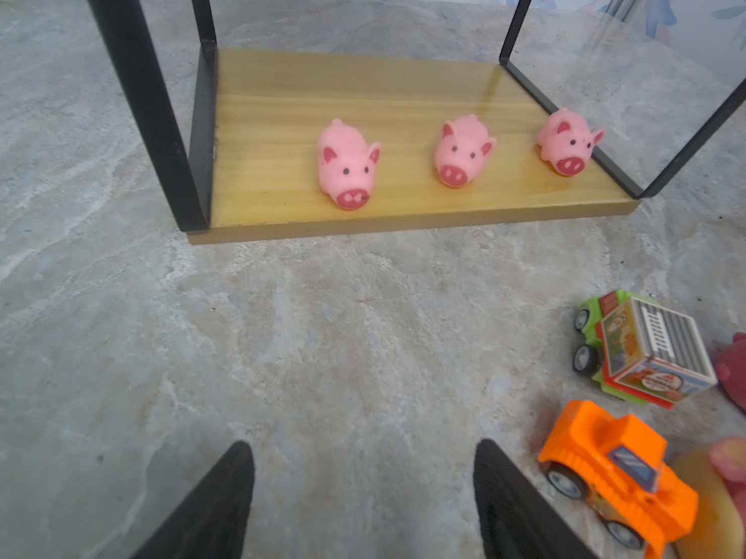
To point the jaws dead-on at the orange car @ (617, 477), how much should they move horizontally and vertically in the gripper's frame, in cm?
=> Right: 8.6 cm and down: 2.5 cm.
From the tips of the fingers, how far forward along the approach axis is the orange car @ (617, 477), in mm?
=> 10 mm.
